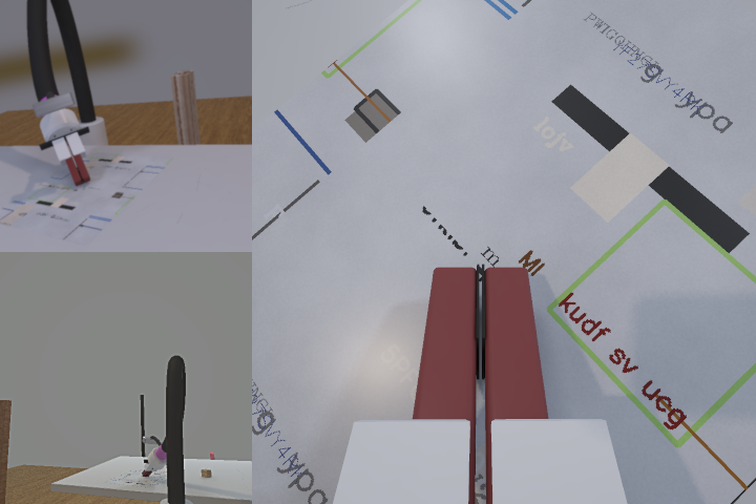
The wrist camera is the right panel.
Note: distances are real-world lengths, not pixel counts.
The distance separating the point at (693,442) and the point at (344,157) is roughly 0.16 metres.
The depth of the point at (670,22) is 0.16 metres.
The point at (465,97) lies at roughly 0.16 metres from the camera.
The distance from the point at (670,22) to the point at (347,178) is 0.14 metres.
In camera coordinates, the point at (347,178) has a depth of 0.16 metres.
